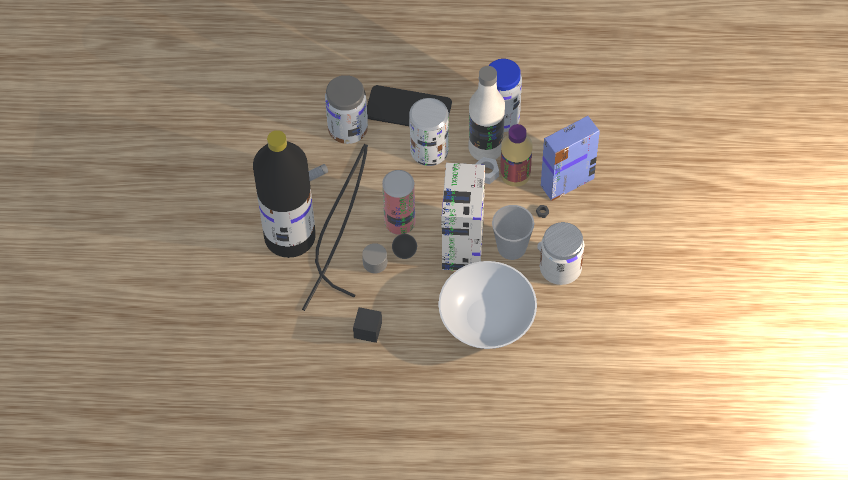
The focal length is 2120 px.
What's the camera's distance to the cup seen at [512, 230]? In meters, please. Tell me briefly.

Its depth is about 3.58 m.

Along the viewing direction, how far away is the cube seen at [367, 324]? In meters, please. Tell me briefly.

About 3.47 m.

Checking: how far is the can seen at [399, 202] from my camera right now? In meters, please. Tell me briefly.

3.50 m from the camera.

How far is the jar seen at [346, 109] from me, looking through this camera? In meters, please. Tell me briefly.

I'd estimate 3.59 m.

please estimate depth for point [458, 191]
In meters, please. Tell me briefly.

Roughly 3.42 m.

